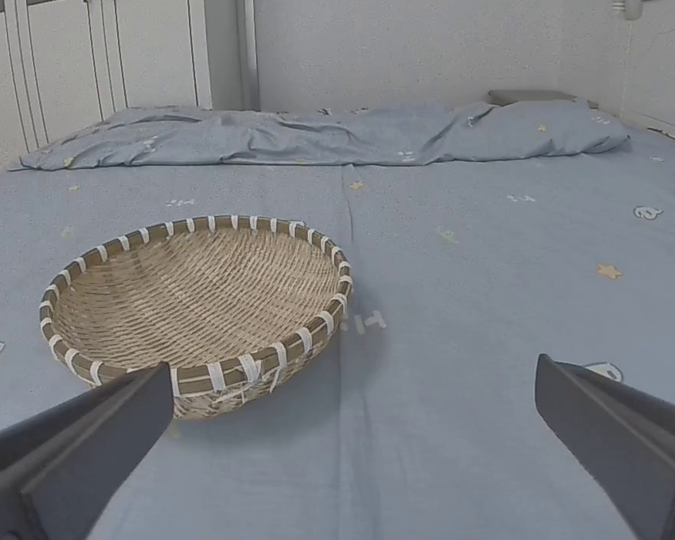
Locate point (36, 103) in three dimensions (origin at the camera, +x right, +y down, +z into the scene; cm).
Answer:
(-118.9, -57.8, 125.5)

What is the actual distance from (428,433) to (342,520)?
0.309ft

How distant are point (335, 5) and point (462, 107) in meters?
0.968

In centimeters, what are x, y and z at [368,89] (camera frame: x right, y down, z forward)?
(14.2, -83.2, 173.4)

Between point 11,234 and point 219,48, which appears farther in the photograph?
point 219,48

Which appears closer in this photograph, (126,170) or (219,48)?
(126,170)

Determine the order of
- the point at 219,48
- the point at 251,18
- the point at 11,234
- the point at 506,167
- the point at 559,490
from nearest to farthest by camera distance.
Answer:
the point at 559,490, the point at 11,234, the point at 506,167, the point at 219,48, the point at 251,18

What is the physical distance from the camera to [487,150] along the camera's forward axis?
2.785 feet

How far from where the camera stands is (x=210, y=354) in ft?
1.265

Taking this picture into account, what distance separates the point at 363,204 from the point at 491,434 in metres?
0.448

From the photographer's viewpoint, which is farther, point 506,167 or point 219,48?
point 219,48

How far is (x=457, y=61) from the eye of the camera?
166.1cm

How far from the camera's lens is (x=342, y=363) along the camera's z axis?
36.9cm

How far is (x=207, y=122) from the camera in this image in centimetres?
91.6

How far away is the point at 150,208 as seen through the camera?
66.9 centimetres

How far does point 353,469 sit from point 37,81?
169.4cm

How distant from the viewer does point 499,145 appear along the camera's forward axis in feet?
2.803

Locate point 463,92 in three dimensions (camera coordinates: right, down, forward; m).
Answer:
(0.609, -0.831, 1.737)

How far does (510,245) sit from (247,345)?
369 mm

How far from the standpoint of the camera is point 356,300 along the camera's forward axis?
0.447m

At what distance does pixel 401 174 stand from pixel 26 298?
66.7 cm

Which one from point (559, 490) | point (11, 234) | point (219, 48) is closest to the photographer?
point (559, 490)

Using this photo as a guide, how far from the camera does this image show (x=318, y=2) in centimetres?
151.8
